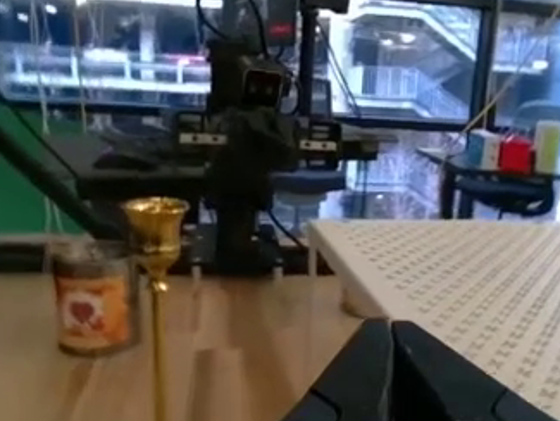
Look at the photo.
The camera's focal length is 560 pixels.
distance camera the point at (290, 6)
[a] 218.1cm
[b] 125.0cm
b
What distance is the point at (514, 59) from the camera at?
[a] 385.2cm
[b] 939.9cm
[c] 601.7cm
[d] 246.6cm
a
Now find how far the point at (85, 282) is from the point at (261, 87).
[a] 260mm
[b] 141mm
a
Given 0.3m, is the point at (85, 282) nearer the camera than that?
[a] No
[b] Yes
a
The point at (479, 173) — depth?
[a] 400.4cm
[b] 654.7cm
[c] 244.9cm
c
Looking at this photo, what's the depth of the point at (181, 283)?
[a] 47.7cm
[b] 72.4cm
b
